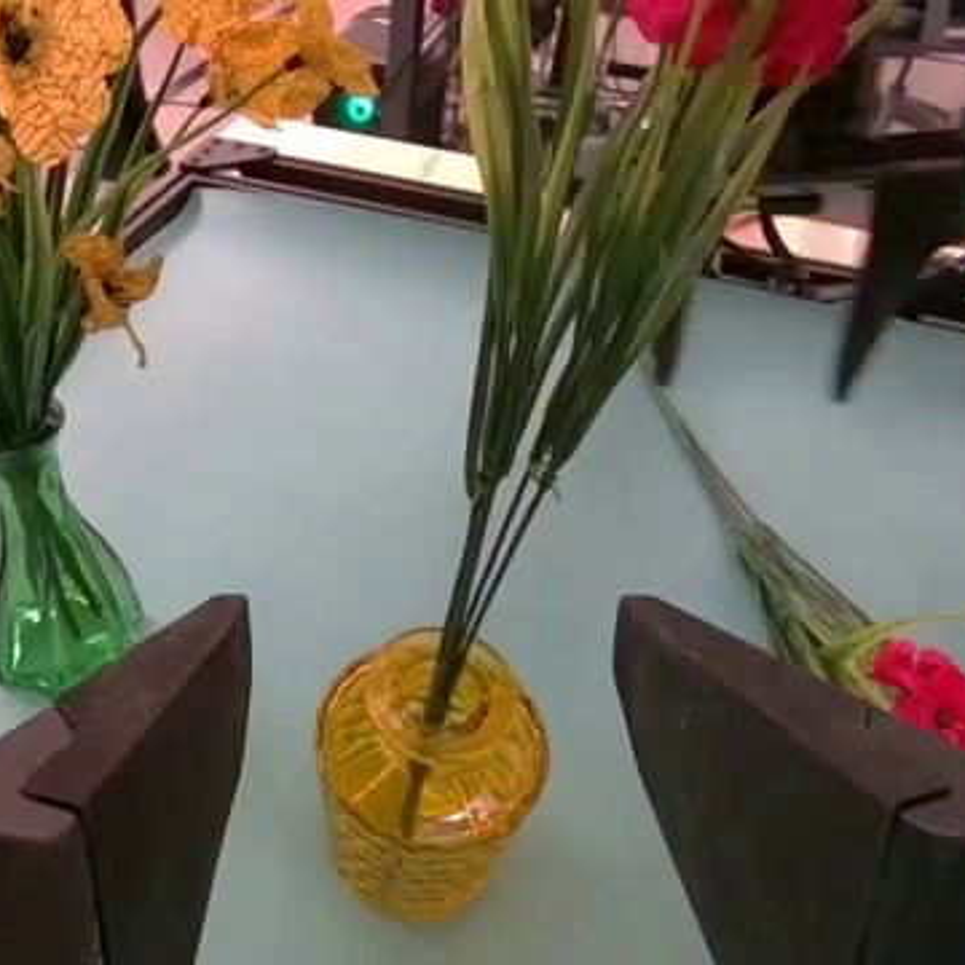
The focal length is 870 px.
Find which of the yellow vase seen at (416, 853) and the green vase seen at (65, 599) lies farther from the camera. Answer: The green vase.
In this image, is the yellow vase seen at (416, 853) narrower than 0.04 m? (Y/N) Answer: N.
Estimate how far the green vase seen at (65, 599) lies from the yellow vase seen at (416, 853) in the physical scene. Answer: Approx. 0.168 m.
